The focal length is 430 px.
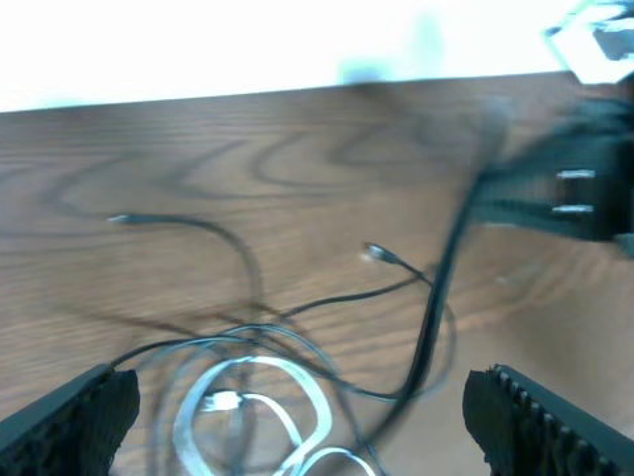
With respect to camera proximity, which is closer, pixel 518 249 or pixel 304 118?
pixel 304 118

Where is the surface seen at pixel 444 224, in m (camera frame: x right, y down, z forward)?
(0.160, -0.017, 0.545)

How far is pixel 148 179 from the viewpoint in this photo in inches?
17.06

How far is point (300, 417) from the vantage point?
0.397 m

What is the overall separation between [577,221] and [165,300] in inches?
13.05

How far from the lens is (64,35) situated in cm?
35.3

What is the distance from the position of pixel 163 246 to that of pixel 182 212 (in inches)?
1.66

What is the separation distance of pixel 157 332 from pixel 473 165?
46.3 centimetres

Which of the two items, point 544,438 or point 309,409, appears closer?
point 544,438

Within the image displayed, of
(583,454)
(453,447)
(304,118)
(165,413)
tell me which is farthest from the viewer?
(304,118)

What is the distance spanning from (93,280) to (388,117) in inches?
16.33

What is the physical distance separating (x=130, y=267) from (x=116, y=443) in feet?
1.073

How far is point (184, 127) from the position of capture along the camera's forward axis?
1.540 ft

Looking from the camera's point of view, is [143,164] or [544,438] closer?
[544,438]

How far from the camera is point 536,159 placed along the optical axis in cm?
24.8

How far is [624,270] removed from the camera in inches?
24.74

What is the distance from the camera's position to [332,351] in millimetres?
432

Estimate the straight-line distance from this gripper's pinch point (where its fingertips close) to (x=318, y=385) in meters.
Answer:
0.337

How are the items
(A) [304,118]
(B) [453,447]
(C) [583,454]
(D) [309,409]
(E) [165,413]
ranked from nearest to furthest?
(C) [583,454], (E) [165,413], (D) [309,409], (B) [453,447], (A) [304,118]

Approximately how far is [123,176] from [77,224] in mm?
65

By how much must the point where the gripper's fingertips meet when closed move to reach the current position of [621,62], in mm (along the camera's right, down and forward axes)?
(156, -121, 121)

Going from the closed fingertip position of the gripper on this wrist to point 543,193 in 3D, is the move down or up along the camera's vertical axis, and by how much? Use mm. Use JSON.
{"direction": "up", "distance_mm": 60}

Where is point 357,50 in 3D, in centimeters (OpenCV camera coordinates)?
(4.9, -22.6, 52.0)

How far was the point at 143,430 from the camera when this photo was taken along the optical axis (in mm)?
349

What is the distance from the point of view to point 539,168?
0.818 ft

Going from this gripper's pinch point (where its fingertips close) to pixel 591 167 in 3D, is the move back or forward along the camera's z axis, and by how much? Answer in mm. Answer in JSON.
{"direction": "forward", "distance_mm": 137}

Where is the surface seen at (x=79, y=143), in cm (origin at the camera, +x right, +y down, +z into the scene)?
(-23.8, -9.5, 42.2)
